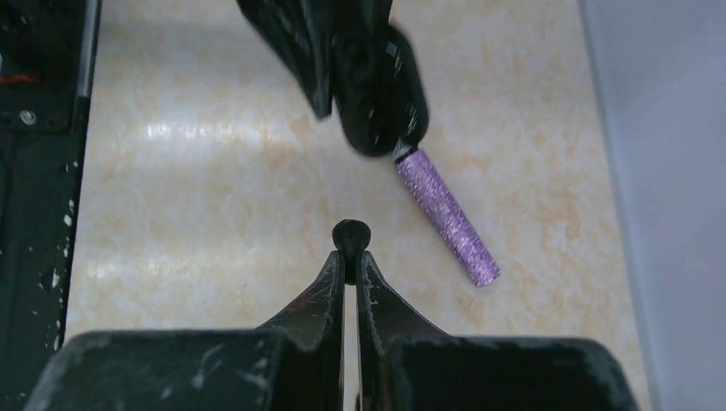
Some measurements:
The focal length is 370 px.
Which is at less depth: the black earbud at (351, 233) or the purple glitter microphone at (447, 217)? The black earbud.
Let's figure out how wide the purple glitter microphone at (447, 217) is. Round it. About 4cm.
how far is it the black earbud at (351, 233) to the purple glitter microphone at (447, 217)
Round it. About 32cm.
I'm curious how long the purple glitter microphone at (447, 217) is. Round it. About 18cm.
